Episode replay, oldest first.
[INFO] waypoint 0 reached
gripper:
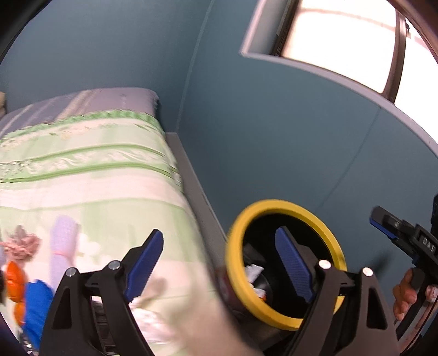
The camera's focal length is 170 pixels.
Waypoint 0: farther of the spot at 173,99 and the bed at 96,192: The spot at 173,99
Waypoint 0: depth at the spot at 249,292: 19 centimeters
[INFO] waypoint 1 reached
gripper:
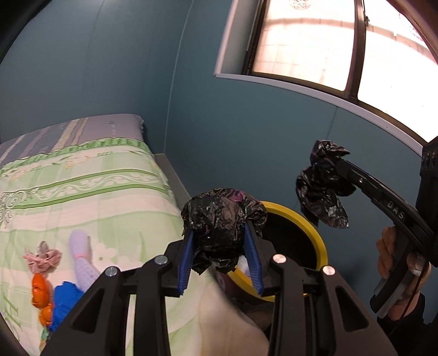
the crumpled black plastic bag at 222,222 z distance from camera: 11 centimeters
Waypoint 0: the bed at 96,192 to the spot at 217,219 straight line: 77 centimeters
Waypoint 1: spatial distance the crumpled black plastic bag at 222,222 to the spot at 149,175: 45 centimeters
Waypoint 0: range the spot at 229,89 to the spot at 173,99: 85 centimeters
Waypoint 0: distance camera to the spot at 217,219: 97 centimeters
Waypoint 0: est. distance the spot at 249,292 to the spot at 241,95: 74 centimeters
